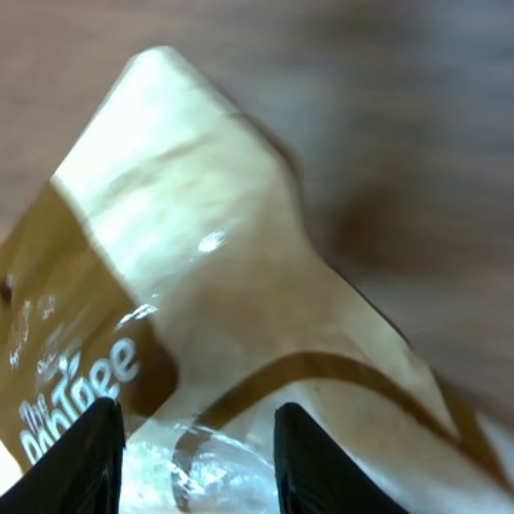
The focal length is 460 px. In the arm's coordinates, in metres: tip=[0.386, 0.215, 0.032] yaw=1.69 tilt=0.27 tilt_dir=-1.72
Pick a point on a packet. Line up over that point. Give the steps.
Packet: pixel (163, 301)
Where the gripper would land: (237, 351)
Error right in the picture ≈ -0.021 m
Error up in the picture ≈ 0.012 m
Picture right, in the arm's axes = (cos(yaw), sin(yaw)) = (cos(1.69), sin(1.69)) = (-0.119, 0.993)
Picture up, in the arm's axes = (-sin(yaw), cos(yaw)) = (-0.993, -0.119)
Move = error right × picture right + error up × picture up = -0.021 × (-0.119, 0.993) + 0.012 × (-0.993, -0.119) = (-0.009, -0.022) m
New position = tip + move = (0.386, 0.215) + (-0.009, -0.022) = (0.377, 0.193) m
Distance to move = √((-0.009)² + (-0.022)²) = 0.024 m
Lined up already (within 0.02 m)? 0.024 ≥ 0.02, so no
